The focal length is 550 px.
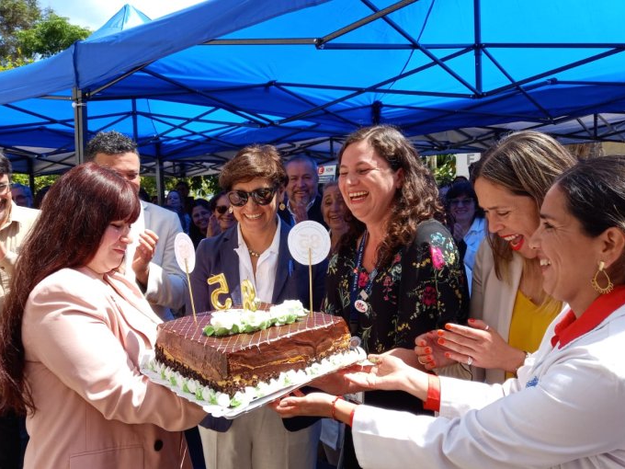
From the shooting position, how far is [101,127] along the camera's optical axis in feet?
29.0

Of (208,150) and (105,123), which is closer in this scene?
(105,123)

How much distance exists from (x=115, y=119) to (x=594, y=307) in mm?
8492

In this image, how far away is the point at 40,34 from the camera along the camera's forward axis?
1061 inches

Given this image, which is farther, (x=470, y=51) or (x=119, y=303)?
(x=470, y=51)

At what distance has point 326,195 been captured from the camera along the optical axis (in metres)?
4.72

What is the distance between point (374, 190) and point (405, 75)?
13.3 ft

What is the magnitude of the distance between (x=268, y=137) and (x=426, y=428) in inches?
315

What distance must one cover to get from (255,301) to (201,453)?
2640mm

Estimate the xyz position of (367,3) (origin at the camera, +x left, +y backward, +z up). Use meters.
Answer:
(-0.41, -4.16, 1.74)

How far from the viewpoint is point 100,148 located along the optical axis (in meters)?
3.57

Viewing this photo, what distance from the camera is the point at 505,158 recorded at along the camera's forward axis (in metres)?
2.23

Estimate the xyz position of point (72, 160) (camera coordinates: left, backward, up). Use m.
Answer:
(5.64, -12.71, 1.74)

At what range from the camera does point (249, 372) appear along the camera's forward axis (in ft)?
6.78

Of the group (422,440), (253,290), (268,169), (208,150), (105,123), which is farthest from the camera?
(208,150)

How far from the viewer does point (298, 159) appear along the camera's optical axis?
18.1 ft

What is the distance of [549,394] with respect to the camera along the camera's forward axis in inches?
56.3

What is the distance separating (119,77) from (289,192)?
1958 millimetres

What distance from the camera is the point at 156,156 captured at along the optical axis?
10.8 m

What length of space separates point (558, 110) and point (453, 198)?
251 centimetres

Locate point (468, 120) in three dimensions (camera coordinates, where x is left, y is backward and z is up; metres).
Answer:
(-2.21, -7.90, 1.63)

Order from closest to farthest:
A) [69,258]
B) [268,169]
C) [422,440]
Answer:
[422,440]
[69,258]
[268,169]
